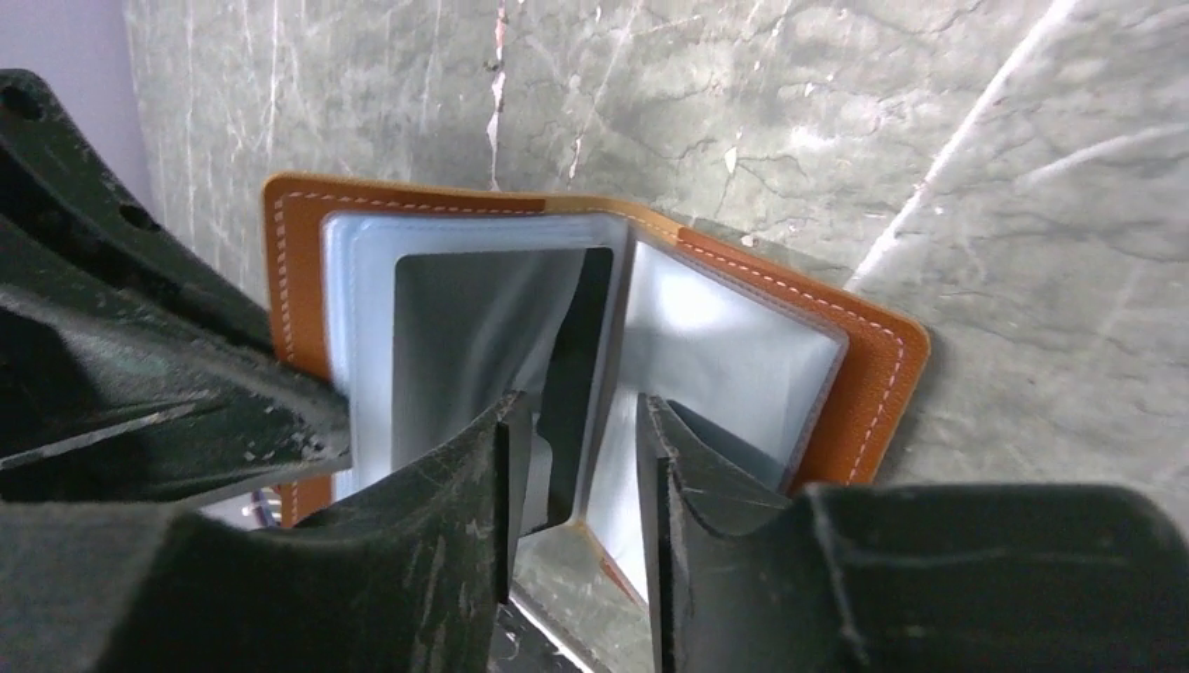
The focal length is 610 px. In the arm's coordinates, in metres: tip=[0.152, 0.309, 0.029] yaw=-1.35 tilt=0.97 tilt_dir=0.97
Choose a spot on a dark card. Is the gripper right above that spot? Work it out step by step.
Dark card: at (565, 368)
Spot straight below the gripper: (611, 399)
Offset right in the image ≈ -0.008 m
Offset up in the image ≈ 0.009 m
Image right, in the arm's axes = (cos(yaw), sin(yaw)) = (cos(-1.35), sin(-1.35)) = (0.219, -0.976)
Image up, in the arm's axes = (-sin(yaw), cos(yaw)) = (0.976, 0.219)
Move = offset right * image right + offset up * image up = -0.008 * (0.219, -0.976) + 0.009 * (0.976, 0.219) = (0.007, 0.010) m
Goal = tip + move = (0.152, 0.309) + (0.007, 0.010) = (0.159, 0.319) m
Length of the move = sqrt(0.007^2 + 0.010^2) = 0.012 m
Lined up (within 0.02 m)? 0.012 < 0.02, so yes
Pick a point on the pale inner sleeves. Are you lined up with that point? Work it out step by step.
Pale inner sleeves: at (715, 366)
Spot straight below the gripper: (611, 399)
Offset right in the image ≈ 0.032 m
Offset up in the image ≈ 0.015 m
Image right, in the arm's axes = (cos(yaw), sin(yaw)) = (cos(-1.35), sin(-1.35)) = (0.219, -0.976)
Image up, in the arm's axes = (-sin(yaw), cos(yaw)) = (0.976, 0.219)
Move = offset right * image right + offset up * image up = 0.032 * (0.219, -0.976) + 0.015 * (0.976, 0.219) = (0.022, -0.028) m
Goal = tip + move = (0.152, 0.309) + (0.022, -0.028) = (0.174, 0.281) m
Length of the move = sqrt(0.022^2 + (-0.028)^2) = 0.036 m
Lined up (within 0.02 m)? 0.036 >= 0.02, so no
